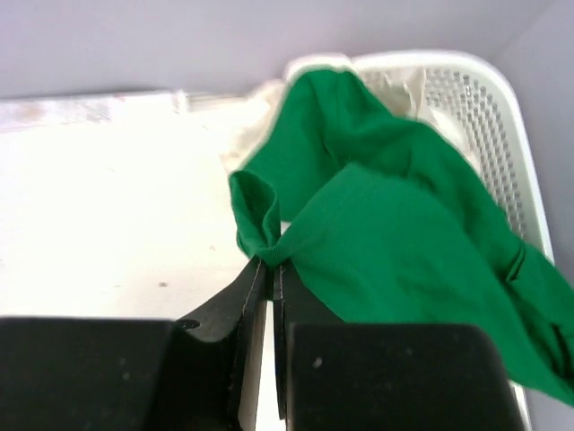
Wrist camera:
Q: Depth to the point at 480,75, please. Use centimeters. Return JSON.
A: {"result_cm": 38.9}
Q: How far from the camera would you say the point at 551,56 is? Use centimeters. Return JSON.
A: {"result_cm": 37.5}
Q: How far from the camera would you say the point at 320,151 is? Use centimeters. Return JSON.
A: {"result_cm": 36.4}
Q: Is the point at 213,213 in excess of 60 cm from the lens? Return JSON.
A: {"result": false}
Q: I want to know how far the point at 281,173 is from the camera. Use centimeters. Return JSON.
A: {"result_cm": 36.3}
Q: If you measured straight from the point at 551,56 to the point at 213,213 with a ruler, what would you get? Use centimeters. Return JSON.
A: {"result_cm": 41.9}
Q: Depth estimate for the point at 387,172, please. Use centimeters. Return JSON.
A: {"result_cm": 36.5}
